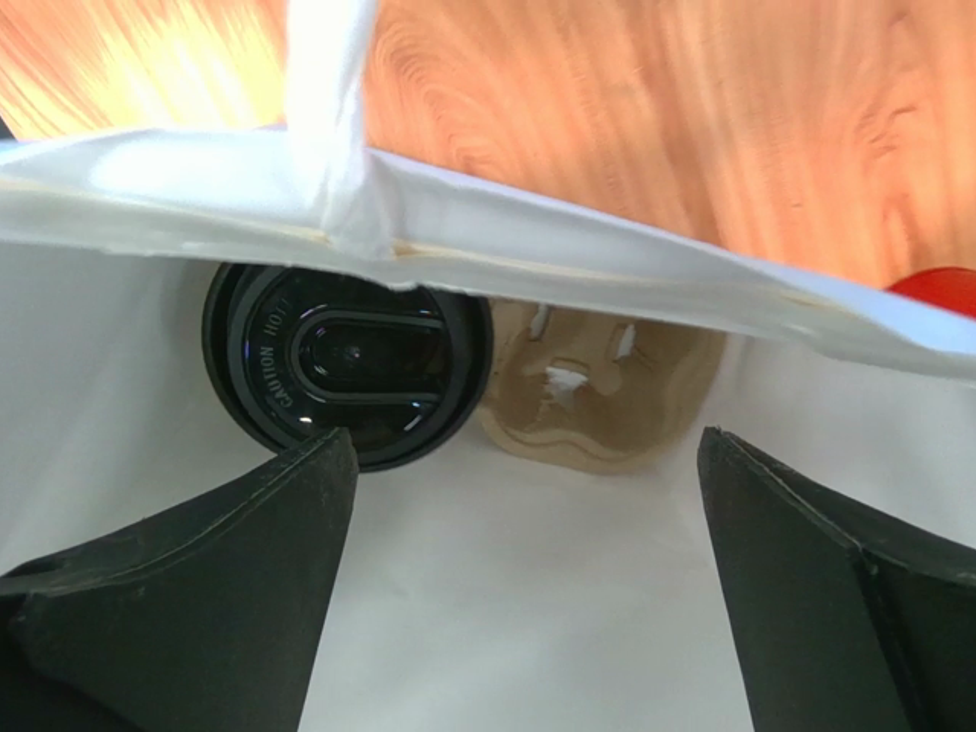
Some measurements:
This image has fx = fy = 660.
| fingertip distance (the takeout coffee at (x=345, y=366)) | 3.0in. |
| the tan cardboard insert at (x=597, y=404) depth (from camera) | 13.0in. |
| the tan cardboard insert at (x=597, y=404) offset left or right | 1.4in to the right. |
